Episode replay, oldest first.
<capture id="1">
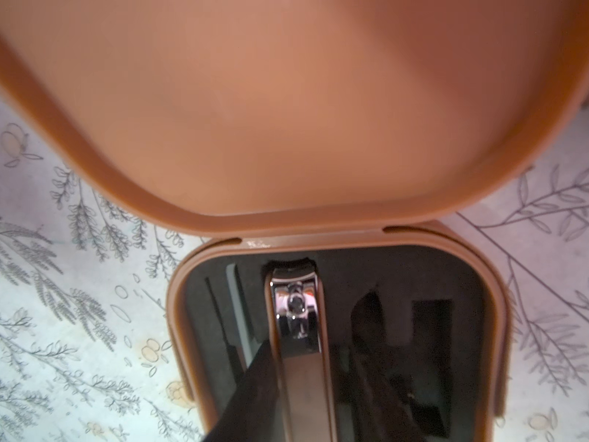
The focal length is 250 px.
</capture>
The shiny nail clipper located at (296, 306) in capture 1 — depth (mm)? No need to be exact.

87

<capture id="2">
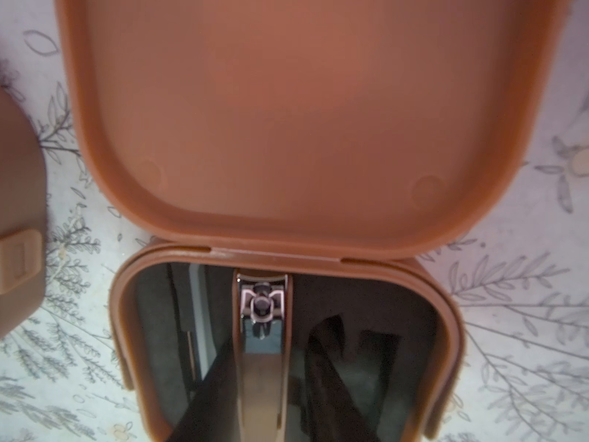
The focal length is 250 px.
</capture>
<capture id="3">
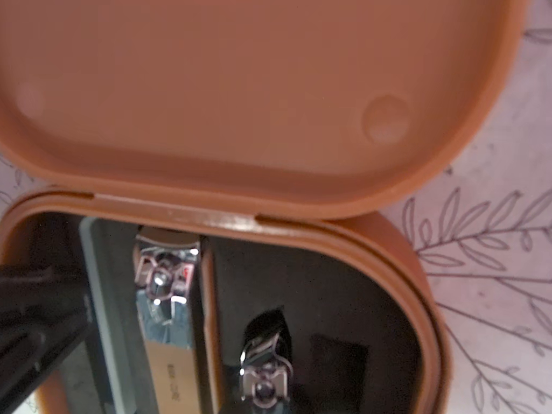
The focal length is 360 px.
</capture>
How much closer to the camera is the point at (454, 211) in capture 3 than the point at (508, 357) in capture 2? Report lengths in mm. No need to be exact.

25

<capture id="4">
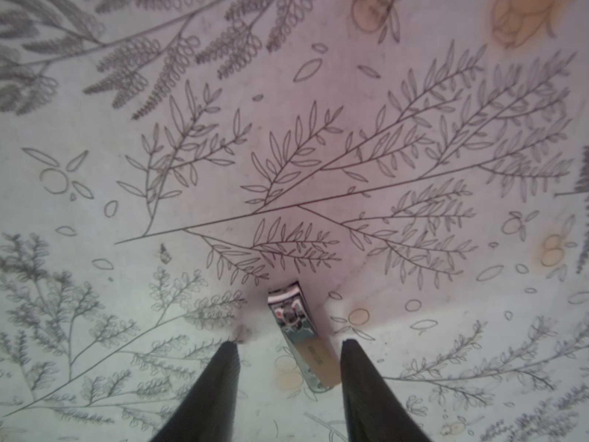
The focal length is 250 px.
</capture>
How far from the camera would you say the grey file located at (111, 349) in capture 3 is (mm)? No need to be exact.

101

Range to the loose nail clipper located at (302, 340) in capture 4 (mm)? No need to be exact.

99

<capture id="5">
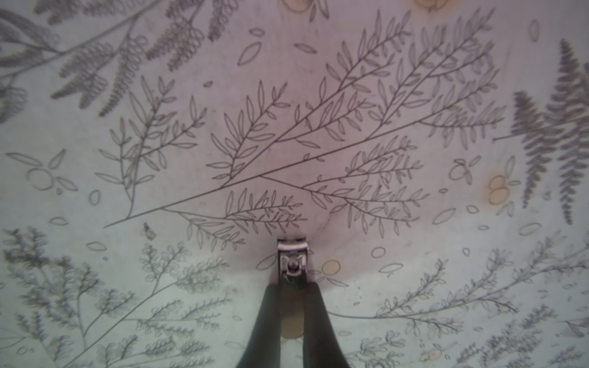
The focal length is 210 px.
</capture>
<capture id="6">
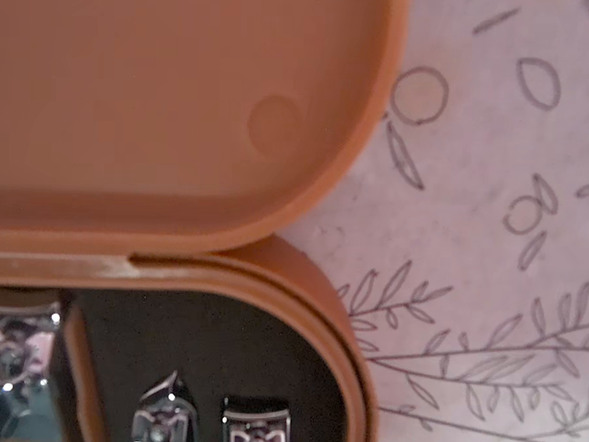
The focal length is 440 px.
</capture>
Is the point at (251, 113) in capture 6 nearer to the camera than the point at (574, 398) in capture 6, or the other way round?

point at (251, 113) in capture 6

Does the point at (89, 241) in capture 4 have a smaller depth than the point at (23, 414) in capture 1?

Yes.

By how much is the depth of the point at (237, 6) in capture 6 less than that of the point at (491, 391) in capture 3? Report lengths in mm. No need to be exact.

23

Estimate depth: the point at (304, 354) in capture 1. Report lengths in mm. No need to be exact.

89

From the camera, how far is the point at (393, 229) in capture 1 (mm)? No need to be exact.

79

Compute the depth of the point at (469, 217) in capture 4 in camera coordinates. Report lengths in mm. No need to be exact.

93

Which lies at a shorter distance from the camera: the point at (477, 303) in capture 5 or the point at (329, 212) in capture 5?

point at (329, 212) in capture 5

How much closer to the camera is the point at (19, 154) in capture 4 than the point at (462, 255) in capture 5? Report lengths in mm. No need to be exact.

25

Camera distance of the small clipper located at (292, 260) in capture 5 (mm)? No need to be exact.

91

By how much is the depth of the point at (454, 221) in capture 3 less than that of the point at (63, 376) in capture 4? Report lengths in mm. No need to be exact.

26

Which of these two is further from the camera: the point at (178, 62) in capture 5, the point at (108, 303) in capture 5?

point at (108, 303) in capture 5

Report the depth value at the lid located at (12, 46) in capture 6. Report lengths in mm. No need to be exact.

65

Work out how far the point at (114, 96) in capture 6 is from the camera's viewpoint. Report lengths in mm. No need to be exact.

66

